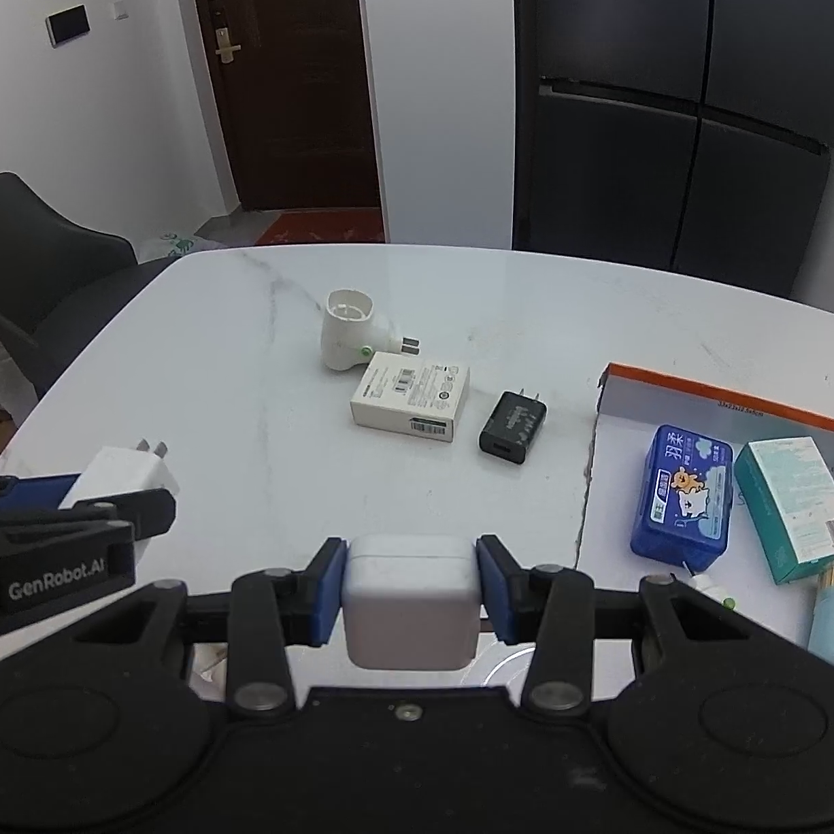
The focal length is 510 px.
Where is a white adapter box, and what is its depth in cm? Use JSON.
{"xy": [403, 393], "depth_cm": 36.4}
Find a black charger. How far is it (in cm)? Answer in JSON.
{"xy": [516, 418], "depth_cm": 34.8}
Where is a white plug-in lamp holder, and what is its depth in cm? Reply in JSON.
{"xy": [358, 331], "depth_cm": 38.5}
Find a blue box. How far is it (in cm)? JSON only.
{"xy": [683, 515], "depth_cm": 26.9}
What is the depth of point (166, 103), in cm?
166.7
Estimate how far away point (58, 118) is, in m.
1.174
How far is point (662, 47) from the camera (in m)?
0.799
